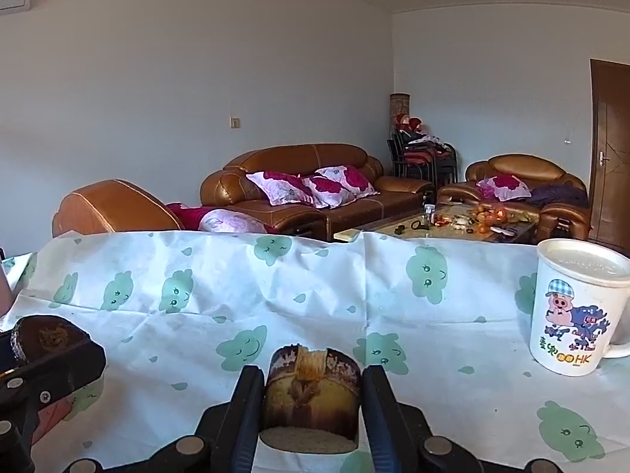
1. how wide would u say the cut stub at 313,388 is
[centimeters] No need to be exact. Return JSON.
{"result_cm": 3}
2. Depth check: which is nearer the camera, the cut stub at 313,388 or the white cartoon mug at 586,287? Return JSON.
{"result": "cut stub"}
